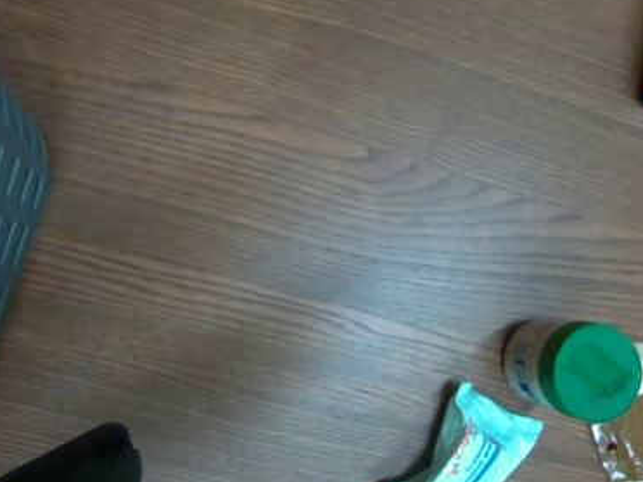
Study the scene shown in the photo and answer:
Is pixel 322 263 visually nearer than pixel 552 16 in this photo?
Yes

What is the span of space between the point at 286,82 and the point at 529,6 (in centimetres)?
21.6

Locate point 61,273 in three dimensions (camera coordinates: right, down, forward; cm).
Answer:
(-17.2, 2.3, 40.7)

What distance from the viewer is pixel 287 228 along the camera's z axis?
0.421m

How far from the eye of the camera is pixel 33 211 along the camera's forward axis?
0.389 meters

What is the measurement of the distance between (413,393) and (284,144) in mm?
210

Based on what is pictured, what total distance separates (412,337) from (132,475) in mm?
336

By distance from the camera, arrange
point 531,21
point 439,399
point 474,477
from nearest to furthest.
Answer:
1. point 474,477
2. point 439,399
3. point 531,21

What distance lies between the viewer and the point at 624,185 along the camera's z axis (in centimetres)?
44.6

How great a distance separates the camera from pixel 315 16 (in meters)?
0.441

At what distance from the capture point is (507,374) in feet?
1.356

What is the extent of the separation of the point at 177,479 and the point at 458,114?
0.339 metres

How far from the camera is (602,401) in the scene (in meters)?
0.339

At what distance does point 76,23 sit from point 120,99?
6.0 cm

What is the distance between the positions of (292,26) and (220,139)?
10.3 cm

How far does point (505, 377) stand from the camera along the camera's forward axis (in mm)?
421

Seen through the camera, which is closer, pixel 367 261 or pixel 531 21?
pixel 367 261

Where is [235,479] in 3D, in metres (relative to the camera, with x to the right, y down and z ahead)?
(-0.059, 0.167, 0.400)

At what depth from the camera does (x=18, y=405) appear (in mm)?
397

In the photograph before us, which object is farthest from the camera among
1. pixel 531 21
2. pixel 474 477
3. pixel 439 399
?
pixel 531 21

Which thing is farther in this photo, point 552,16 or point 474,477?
point 552,16

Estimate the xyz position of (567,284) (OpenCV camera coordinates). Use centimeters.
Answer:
(20.0, 3.5, 43.3)

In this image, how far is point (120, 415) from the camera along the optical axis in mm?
400
